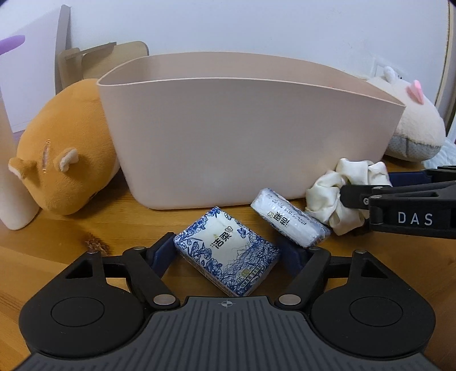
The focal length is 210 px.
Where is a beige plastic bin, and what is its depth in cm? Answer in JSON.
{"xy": [205, 129], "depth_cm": 12.9}
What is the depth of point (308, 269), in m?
0.08
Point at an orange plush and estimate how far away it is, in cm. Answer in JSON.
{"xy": [65, 160], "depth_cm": 11.4}
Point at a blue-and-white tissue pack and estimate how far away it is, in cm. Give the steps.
Position in the image: (228, 252)
Endpoints: (204, 275), (245, 226)
Size in pixels = √((245 - 204)² + (275 - 226)²) = 64 px
Physical size ≈ 4.2 cm
Distance from the camera = focal length × physical size / size in pixels = 210 × 4.2 / 64 = 13.8 cm
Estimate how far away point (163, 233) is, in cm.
17.0
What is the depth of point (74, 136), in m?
0.13
